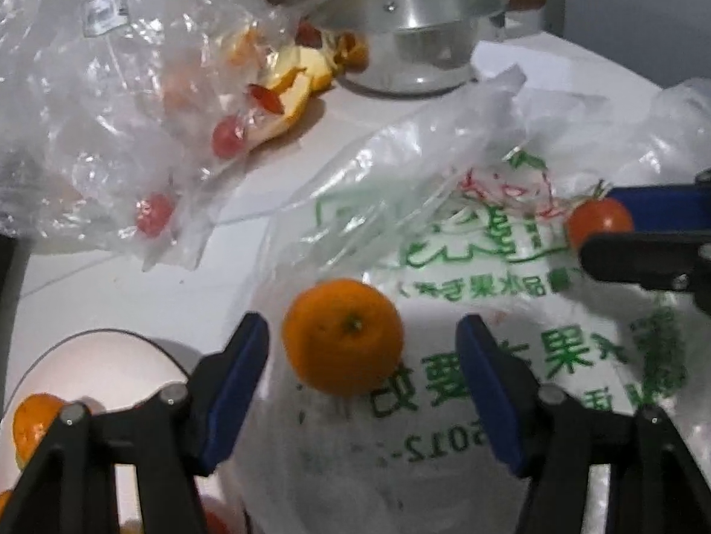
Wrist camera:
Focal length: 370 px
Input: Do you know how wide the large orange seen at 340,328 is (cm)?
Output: 4.1 centimeters.
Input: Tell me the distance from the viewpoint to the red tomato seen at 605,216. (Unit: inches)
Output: 4.3 inches.
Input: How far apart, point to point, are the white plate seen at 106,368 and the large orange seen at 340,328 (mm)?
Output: 126 millimeters.
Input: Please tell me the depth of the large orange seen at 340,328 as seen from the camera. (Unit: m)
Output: 0.116 meters.
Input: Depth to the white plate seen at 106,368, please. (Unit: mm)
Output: 140 millimeters.
